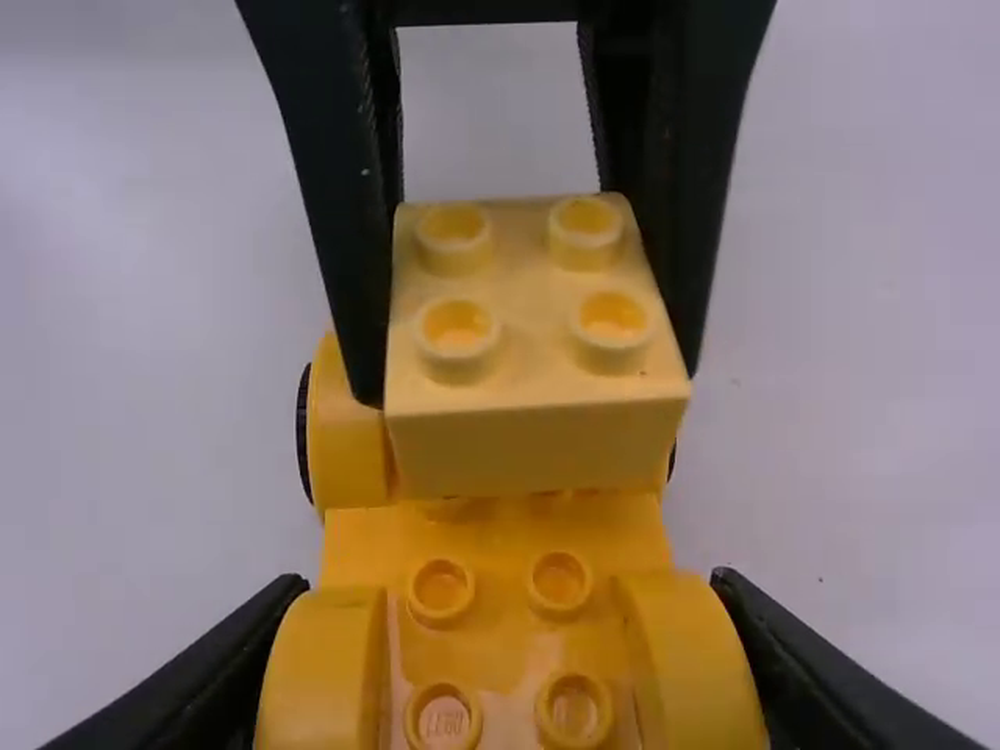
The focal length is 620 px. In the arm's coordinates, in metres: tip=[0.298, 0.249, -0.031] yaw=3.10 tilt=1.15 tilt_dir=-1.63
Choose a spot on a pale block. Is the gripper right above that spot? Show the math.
Pale block: pixel (532, 430)
Going straight down, the gripper lands at: (506, 606)
Offset right in the image: about 0.002 m
Offset up in the image: about 0.007 m
Image right, in the arm's axes = (cos(yaw), sin(yaw)) = (cos(3.10), sin(3.10)) = (-0.999, 0.042)
Image up, in the arm's axes = (-sin(yaw), cos(yaw)) = (-0.042, -0.999)
Move = offset right * image right + offset up * image up = 0.002 * (-0.999, 0.042) + 0.007 * (-0.042, -0.999) = (-0.002, -0.007) m
Goal = tip + move = (0.298, 0.249) + (-0.002, -0.007) = (0.296, 0.242) m
Length of the move = sqrt((-0.002)^2 + (-0.007)^2) = 0.007 m
Lined up (within 0.02 m)? 0.007 < 0.02, so yes
